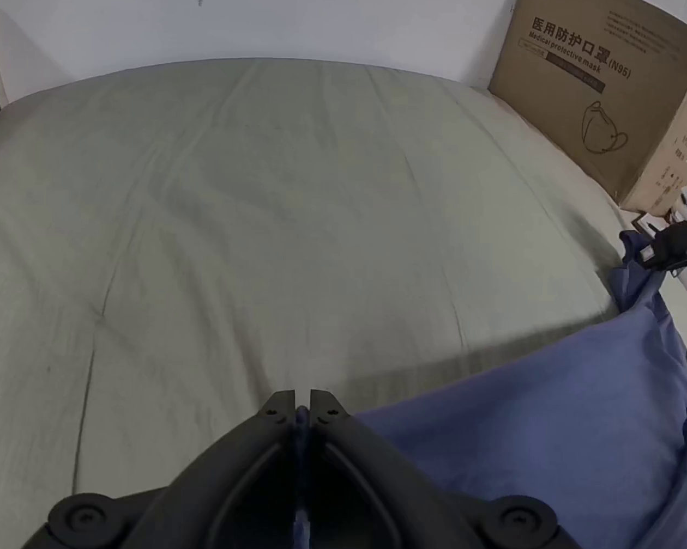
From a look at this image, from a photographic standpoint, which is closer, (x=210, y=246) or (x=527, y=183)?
(x=210, y=246)

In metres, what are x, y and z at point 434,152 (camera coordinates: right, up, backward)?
(0.135, 0.174, -0.415)

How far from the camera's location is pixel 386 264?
258 mm

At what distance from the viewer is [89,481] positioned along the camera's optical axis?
110 mm

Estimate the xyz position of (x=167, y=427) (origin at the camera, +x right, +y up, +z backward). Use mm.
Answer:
(-100, -91, -147)

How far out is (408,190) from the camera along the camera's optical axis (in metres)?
0.334

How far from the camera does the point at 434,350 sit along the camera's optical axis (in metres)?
0.217

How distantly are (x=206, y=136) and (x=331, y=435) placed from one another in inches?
14.84

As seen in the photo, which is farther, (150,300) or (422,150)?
(422,150)

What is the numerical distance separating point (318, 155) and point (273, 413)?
1.027 feet

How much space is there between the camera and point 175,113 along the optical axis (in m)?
0.372

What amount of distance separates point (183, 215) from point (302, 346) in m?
0.161

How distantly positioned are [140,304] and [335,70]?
658mm

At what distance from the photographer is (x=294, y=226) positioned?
26.4cm

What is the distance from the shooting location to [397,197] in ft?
1.053

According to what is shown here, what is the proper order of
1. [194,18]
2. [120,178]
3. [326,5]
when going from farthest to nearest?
[326,5] → [194,18] → [120,178]

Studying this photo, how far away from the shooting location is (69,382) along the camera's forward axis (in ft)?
0.460

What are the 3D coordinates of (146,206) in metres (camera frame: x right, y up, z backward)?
(-0.184, 0.064, -0.246)

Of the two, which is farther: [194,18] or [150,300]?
[194,18]

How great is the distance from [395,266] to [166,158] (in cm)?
27.8

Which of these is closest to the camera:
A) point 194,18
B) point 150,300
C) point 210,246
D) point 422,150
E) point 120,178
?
point 150,300

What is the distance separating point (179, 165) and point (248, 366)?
0.241 metres

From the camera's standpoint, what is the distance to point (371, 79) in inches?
23.93
